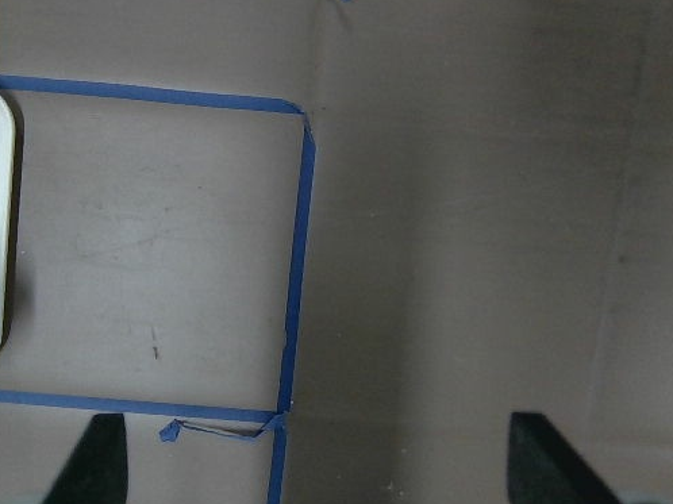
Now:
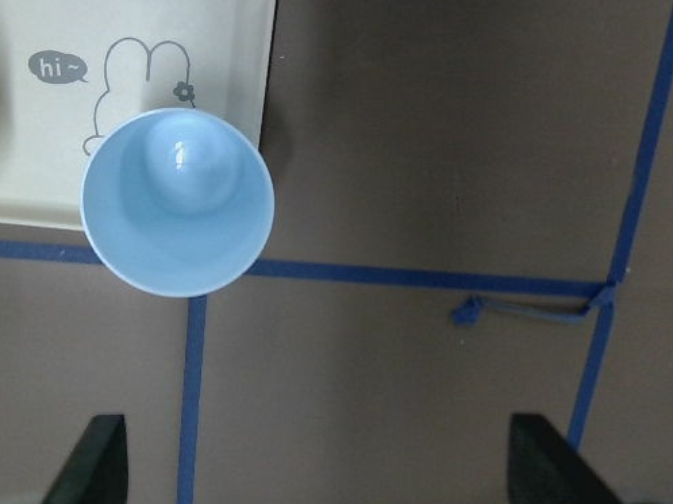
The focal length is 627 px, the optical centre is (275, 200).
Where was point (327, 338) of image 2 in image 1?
[68, 452]
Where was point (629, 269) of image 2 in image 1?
[292, 401]
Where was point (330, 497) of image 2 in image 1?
out of view
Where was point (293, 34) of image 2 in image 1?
[29, 237]
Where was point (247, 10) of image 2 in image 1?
out of view
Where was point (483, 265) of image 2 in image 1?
[179, 397]
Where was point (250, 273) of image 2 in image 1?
[8, 402]
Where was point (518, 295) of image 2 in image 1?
[209, 420]
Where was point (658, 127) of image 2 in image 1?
[297, 298]
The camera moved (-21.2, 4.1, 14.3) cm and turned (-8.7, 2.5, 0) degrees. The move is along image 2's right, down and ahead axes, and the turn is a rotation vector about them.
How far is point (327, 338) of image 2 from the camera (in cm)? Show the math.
Same point in image 1: (68, 452)
Lens distortion: small
Without the rotation = (68, 452) rotated by (8.7, -2.5, 0) degrees = (48, 350)
Parallax in x = 48 - 327 = -279 px
Pixels from centre = 48 - 275 = -227 px
Depth = (focal length · move right - pixels from centre · move ahead) / parallax = (627 · (-21.2) - (-227) · 14.3) / (-279) = (-13292.4 - (-3246.1)) / (-279) = -10046.3 / (-279) = 36.0 cm
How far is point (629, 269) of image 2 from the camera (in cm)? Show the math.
Same point in image 1: (292, 401)
Lens distortion: small
Without the rotation = (292, 401) rotated by (8.7, -2.5, 0) degrees = (264, 300)
Parallax in x = 264 - 629 = -365 px
Pixels from centre = 264 - 275 = -11 px
Depth = (focal length · move right - pixels from centre · move ahead) / parallax = (627 · (-21.2) - (-11) · 14.3) / (-365) = (-13292.4 - (-157.3)) / (-365) = -13135.1 / (-365) = 36.0 cm
